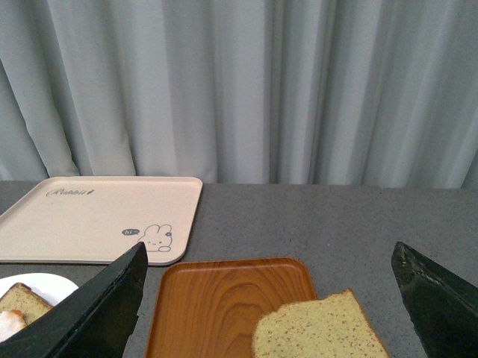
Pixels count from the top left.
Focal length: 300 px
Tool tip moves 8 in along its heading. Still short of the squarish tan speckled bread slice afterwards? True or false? False
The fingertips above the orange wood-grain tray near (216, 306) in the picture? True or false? True
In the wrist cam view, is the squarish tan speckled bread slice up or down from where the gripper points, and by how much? Down: 9.9 in
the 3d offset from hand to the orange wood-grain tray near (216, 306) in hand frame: Left: 1.6 in, then down: 10.9 in, then forward: 7.4 in
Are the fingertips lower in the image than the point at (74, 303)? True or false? False
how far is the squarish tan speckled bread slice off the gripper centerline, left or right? Right: 3.3 in
